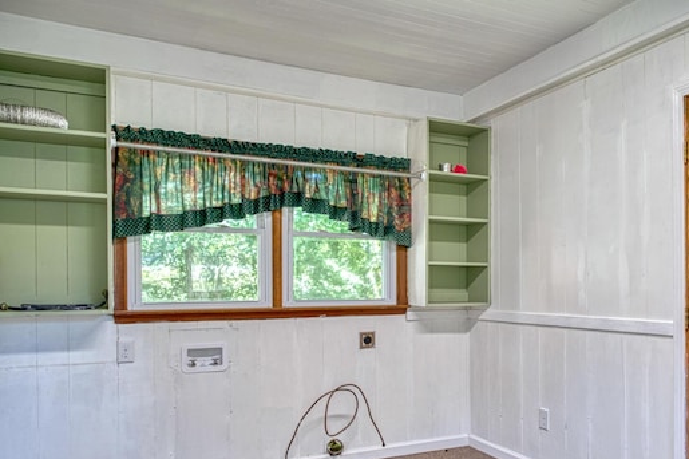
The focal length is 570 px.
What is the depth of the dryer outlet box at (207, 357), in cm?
347.1
